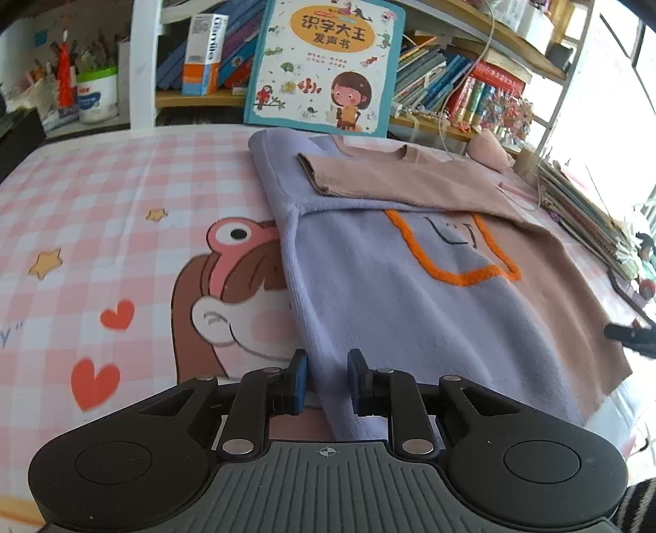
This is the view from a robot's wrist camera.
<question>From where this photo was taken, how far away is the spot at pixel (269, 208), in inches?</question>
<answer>approx. 10.8 inches</answer>
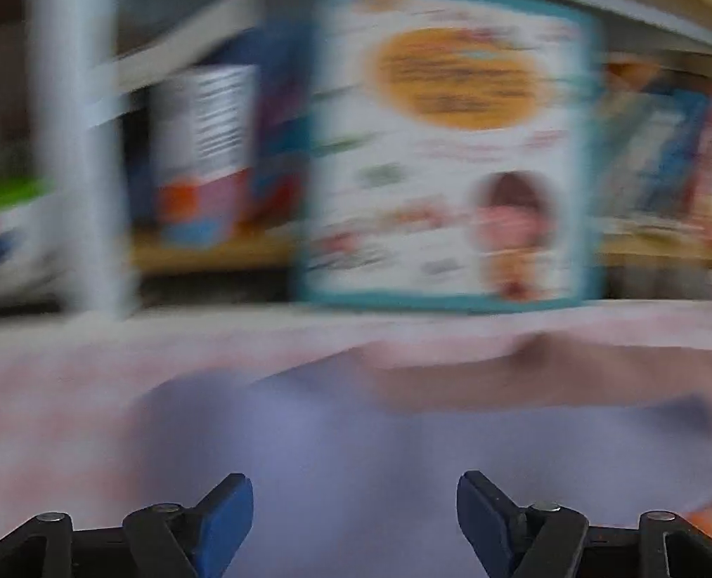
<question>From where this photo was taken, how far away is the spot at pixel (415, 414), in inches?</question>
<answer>approx. 10.7 inches</answer>
